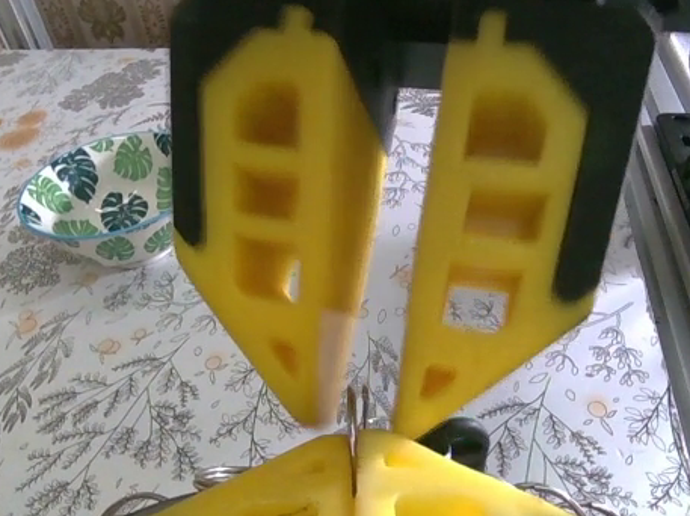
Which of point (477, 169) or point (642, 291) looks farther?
point (642, 291)

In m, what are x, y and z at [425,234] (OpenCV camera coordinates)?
(0.011, -0.003, 0.084)

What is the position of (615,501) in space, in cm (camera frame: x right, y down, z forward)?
(11.7, 10.5, 25.3)

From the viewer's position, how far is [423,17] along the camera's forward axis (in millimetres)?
111

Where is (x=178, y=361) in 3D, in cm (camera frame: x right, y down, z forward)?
(-9.4, 5.8, 33.3)

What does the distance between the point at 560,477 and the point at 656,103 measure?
0.372 meters

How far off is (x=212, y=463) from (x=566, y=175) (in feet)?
0.826

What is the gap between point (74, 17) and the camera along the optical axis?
2.497 ft

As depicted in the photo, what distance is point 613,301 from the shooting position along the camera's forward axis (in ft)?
1.110

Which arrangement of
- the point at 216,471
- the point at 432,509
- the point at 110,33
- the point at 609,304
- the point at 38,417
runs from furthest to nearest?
the point at 110,33 > the point at 609,304 > the point at 38,417 > the point at 216,471 > the point at 432,509

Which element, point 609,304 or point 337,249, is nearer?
point 337,249

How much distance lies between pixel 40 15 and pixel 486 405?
2.559ft

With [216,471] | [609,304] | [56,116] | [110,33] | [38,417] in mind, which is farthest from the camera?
[110,33]

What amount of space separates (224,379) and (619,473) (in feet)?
0.656

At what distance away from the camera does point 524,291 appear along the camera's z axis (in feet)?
0.271

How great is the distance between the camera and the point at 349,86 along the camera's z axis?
0.091 metres

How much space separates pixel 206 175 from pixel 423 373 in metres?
0.045

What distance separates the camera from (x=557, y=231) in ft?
0.262

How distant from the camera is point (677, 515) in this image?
0.247 m

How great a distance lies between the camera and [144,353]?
13.35 inches

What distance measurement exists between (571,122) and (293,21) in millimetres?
41

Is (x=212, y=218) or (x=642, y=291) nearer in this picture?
(x=212, y=218)

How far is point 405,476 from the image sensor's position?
0.250 feet
